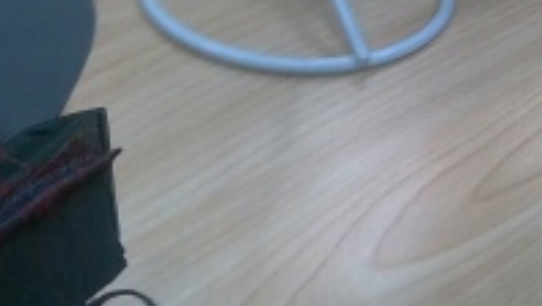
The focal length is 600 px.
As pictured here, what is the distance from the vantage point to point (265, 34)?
0.23 metres

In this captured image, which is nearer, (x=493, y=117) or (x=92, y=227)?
(x=92, y=227)

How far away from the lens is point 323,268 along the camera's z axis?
160 mm

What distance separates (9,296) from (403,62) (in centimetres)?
17.9

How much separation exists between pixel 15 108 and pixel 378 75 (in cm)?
12.2

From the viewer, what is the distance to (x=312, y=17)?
0.794 feet

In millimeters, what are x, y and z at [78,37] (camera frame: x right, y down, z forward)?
(-71, -43, 228)

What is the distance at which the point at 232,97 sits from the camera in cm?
20.8

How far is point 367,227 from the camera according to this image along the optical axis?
0.17 meters

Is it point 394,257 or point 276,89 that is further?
point 276,89

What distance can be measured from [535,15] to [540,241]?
0.12 metres

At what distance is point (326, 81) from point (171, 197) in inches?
2.82

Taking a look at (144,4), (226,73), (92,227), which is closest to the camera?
(92,227)

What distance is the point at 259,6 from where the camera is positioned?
0.25 metres

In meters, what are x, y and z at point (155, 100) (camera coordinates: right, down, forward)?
(-0.039, -0.018, 0.207)

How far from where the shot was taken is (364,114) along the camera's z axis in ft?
0.66

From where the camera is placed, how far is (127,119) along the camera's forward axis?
20.1 cm

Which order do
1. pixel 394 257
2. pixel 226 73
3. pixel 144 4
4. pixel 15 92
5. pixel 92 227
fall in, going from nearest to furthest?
1. pixel 92 227
2. pixel 394 257
3. pixel 15 92
4. pixel 226 73
5. pixel 144 4

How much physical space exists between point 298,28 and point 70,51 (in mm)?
86

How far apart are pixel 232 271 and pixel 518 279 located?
0.250ft

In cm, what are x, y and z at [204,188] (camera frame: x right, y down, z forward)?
(-1.9, 1.0, 18.0)

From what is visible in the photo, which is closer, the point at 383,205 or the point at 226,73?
the point at 383,205

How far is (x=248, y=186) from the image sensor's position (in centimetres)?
18.0
